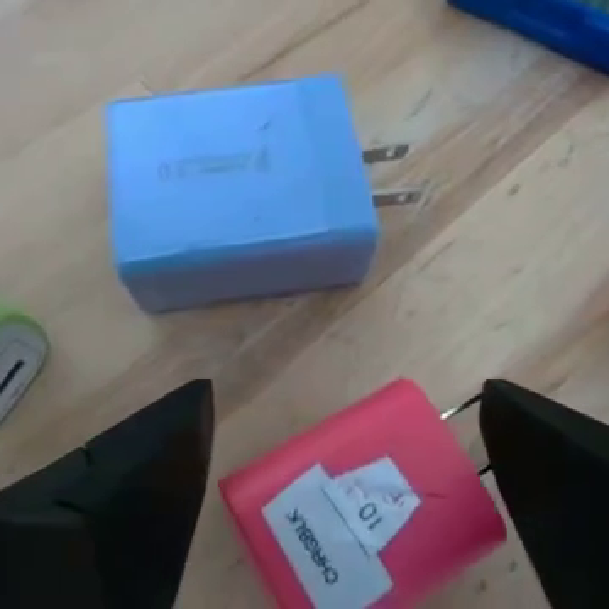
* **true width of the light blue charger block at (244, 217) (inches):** 2.1
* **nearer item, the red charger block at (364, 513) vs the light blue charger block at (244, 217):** red charger block
